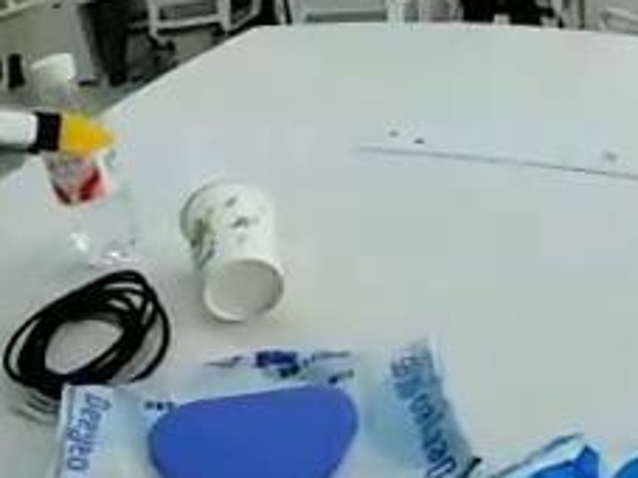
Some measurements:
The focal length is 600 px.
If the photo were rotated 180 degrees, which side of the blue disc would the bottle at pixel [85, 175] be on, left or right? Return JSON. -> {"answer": "right"}
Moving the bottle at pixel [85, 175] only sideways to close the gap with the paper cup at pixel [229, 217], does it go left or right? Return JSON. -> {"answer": "right"}
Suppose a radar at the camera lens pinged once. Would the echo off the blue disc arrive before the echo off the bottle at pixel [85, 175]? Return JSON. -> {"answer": "yes"}
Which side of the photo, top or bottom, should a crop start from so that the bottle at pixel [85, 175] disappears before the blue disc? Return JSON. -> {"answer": "top"}
